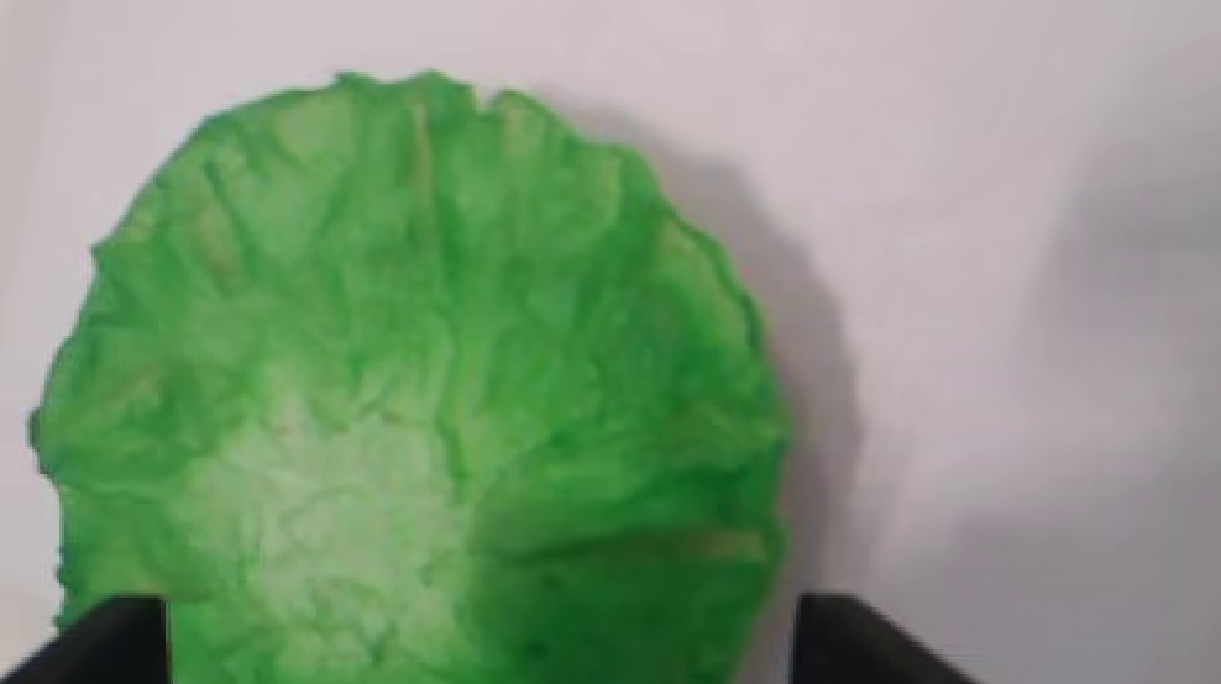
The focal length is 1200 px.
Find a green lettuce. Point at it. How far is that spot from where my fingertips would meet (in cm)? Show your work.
Where the fingertips would meet: pixel (477, 673), depth ≈ 12.2 cm
Green lettuce: pixel (411, 396), depth ≈ 17.1 cm
Ahead = object depth - fingertip depth = 17.1 - 12.2 = 4.9 cm
Right of the fingertips ≈ -1.0 cm
Down from the fingertips ≈ -2.9 cm
Total distance = sqrt(ahead^2 + right^2 + down^2) = sqrt(4.9^2 + (-1.0)^2 + (-2.9)^2) = 5.8 cm
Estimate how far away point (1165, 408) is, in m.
0.151
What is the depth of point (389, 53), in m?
0.187
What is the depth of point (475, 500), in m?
0.170
